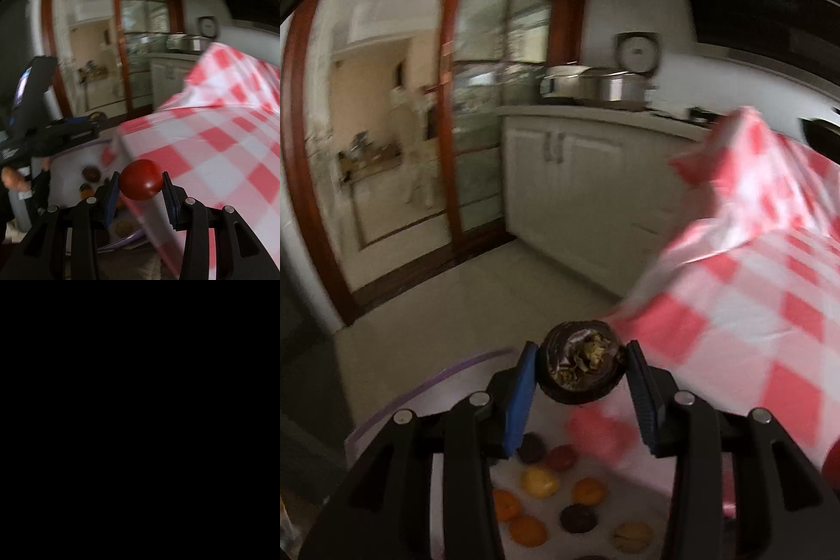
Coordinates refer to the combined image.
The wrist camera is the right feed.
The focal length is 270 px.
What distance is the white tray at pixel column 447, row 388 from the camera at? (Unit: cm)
Looks like 26.7 cm.
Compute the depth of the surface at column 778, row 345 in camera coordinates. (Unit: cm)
14.5 cm.
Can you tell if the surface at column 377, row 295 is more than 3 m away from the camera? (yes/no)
No.
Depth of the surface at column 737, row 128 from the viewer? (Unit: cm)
Around 22.2 cm.
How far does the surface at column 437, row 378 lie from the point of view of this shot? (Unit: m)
0.254 m or so.
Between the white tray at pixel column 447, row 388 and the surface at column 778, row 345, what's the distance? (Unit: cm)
32.6 cm or so.
